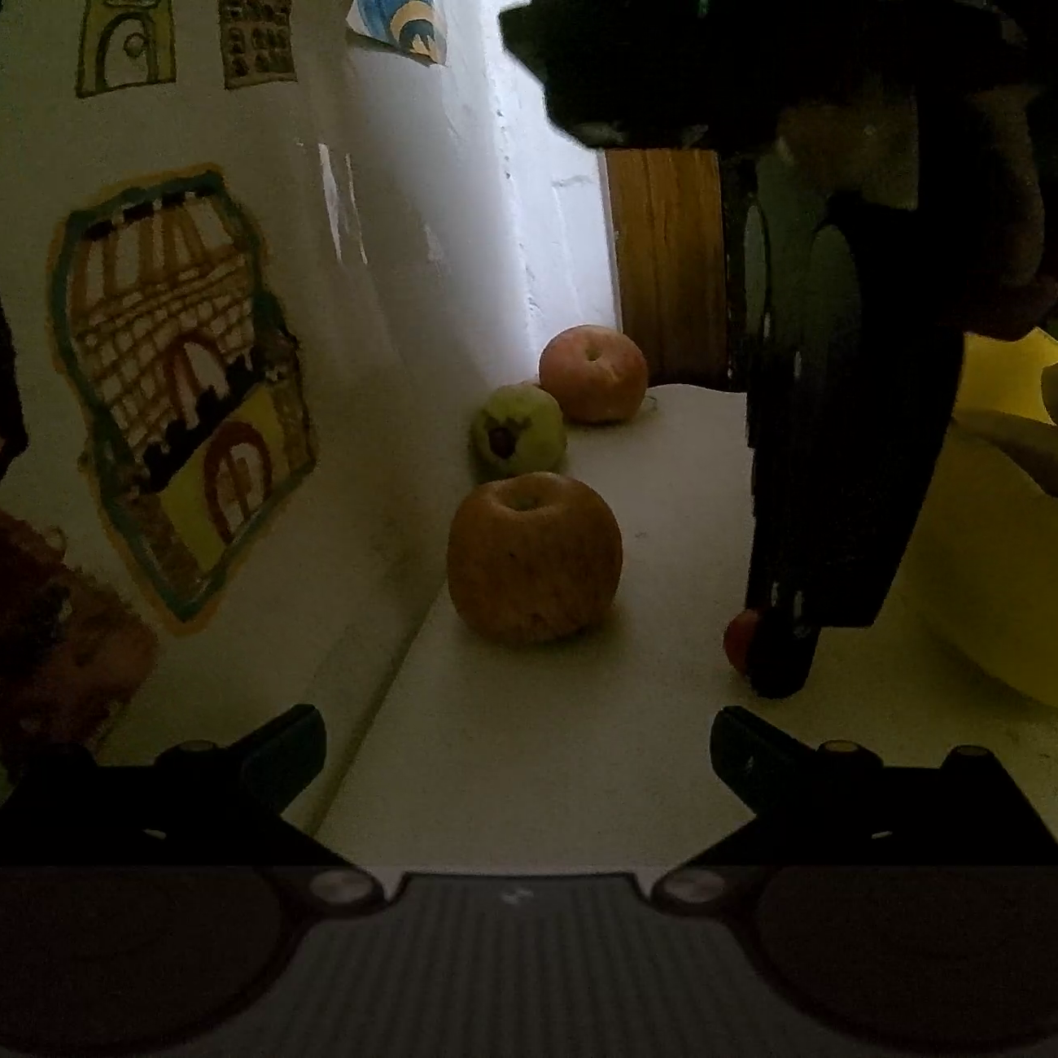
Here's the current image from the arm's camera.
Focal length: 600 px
From the camera's viewpoint, the closer of the apple seen at 533,563 and the small green fruit seen at 519,431 is the apple.
The estimated width of the apple seen at 533,563 is 0.063 meters.
Measured point to point, the small green fruit seen at 519,431 and the apple seen at 533,563 are 0.125 meters apart.
